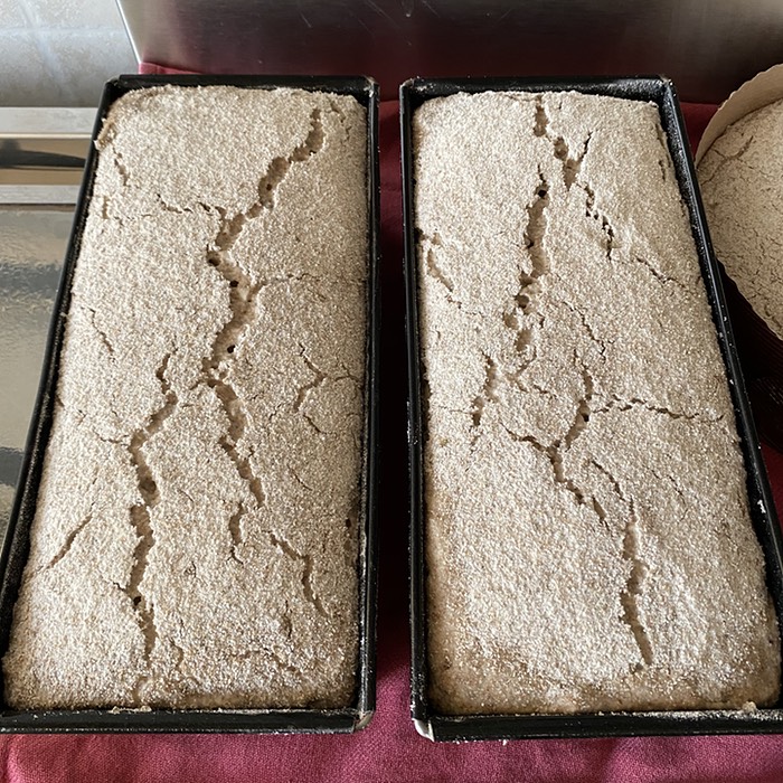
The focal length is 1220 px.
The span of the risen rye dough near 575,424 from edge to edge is 123 mm.
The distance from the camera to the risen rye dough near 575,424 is 495 mm.
